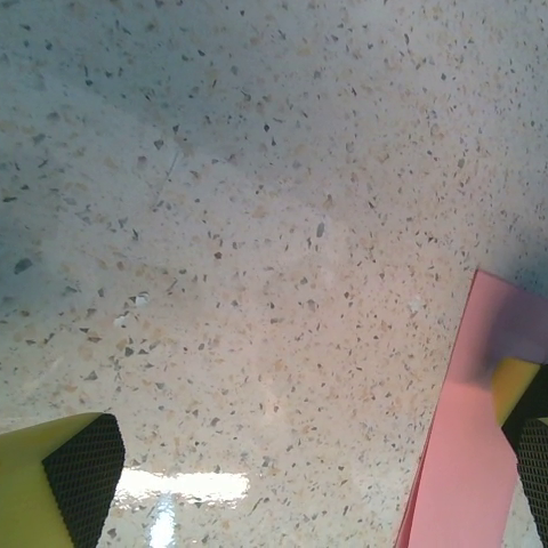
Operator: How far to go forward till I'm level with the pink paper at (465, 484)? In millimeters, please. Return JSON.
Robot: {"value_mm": 101}
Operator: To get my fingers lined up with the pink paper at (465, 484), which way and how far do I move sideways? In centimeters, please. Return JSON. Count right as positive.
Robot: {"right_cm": 8.2}
